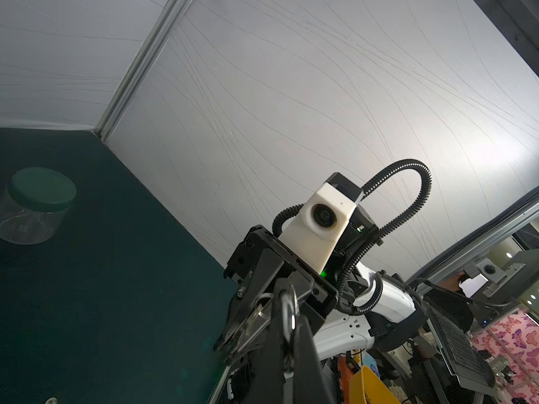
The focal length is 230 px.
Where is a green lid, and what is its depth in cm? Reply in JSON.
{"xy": [40, 189], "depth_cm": 38.8}
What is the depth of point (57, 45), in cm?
51.5
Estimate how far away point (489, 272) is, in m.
0.635
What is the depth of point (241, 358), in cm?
7.5
